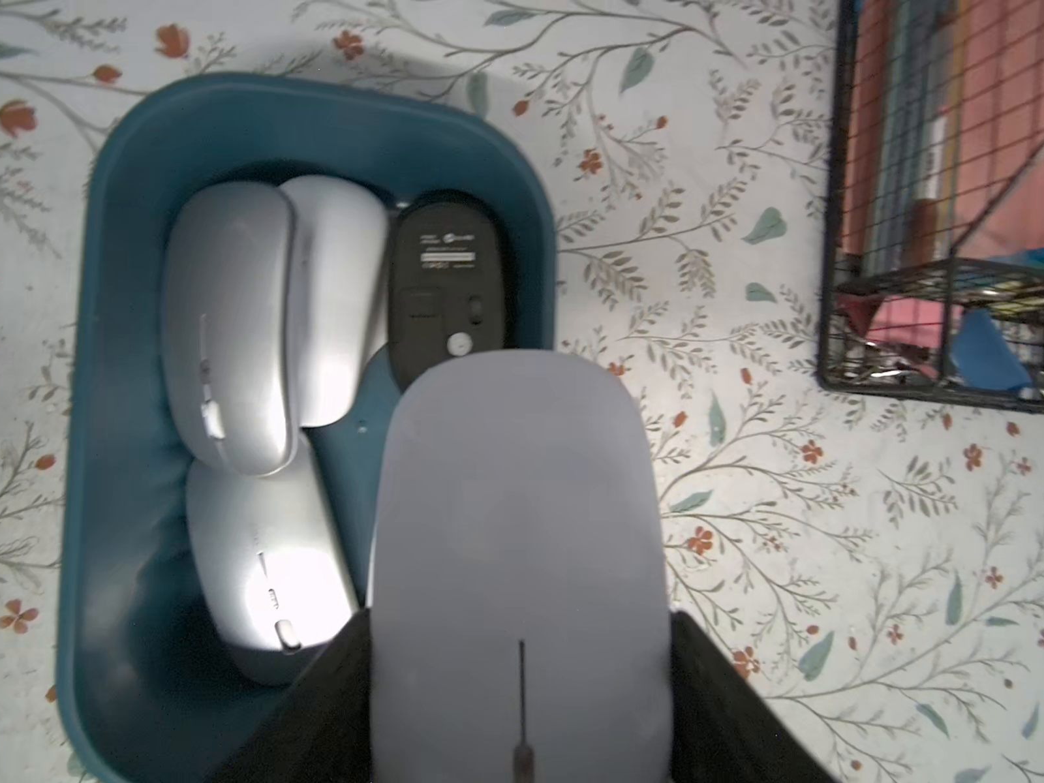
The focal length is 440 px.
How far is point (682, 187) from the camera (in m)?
0.258
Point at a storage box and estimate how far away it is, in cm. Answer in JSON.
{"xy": [89, 488], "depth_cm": 14.6}
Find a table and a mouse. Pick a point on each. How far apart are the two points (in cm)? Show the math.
Table: pixel (868, 555), depth: about 28.2 cm
Mouse: pixel (520, 516), depth: about 8.3 cm
Gap in the image plane: about 23.4 cm
Depth gap = 28.2 - 8.3 = 19.9 cm
Total distance = sqrt(gap in the image plane^2 + depth gap^2) = sqrt(23.4^2 + 19.9^2) = 30.7 cm
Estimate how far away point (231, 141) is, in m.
0.174
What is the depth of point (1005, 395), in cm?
26.0
